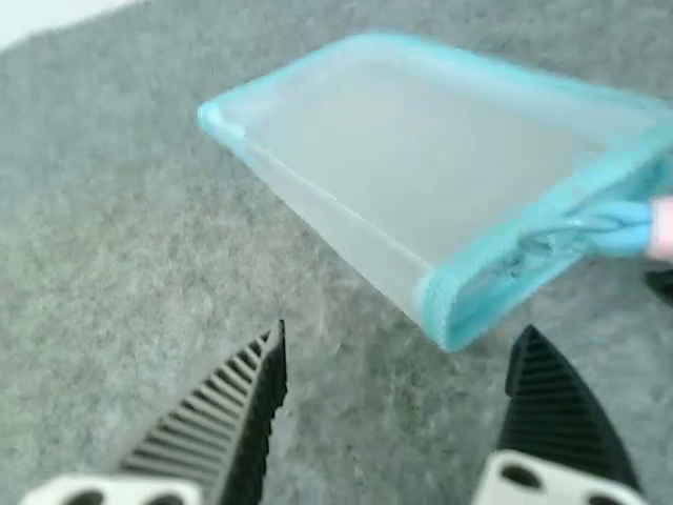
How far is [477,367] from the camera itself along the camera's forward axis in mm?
206

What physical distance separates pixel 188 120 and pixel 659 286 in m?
0.263

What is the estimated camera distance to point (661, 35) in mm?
270

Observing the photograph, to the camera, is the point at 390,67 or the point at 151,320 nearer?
the point at 151,320

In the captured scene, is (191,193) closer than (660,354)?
No

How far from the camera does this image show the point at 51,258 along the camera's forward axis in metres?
0.260

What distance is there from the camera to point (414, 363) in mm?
210

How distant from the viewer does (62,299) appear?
0.814ft

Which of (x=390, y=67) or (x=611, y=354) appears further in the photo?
(x=390, y=67)

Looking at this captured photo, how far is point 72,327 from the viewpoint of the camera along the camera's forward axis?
0.240m

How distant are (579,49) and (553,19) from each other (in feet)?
0.091

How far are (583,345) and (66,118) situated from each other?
12.63 inches

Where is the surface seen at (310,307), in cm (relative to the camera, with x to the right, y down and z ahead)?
(-1.2, 2.6, 22.7)

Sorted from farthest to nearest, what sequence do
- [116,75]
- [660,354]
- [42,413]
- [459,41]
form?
1. [116,75]
2. [459,41]
3. [42,413]
4. [660,354]

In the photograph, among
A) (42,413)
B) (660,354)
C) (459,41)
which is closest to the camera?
(660,354)

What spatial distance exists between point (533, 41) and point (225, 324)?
0.238 meters

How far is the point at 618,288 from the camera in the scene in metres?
0.213

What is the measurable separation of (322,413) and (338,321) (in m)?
0.042

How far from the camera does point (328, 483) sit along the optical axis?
0.636ft

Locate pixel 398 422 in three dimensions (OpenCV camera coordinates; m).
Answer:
(0.026, 0.071, 0.200)

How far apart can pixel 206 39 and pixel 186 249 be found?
0.156 m

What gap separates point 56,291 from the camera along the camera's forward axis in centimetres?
25.1

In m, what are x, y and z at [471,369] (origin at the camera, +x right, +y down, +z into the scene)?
(0.059, 0.051, 0.206)
